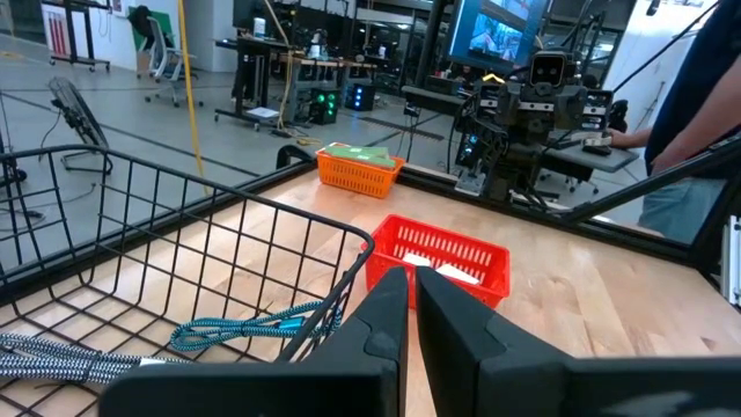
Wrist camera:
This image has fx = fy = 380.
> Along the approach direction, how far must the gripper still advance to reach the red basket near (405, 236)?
about 34.2 centimetres
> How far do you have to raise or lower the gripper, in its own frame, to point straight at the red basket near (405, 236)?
13.7 centimetres down
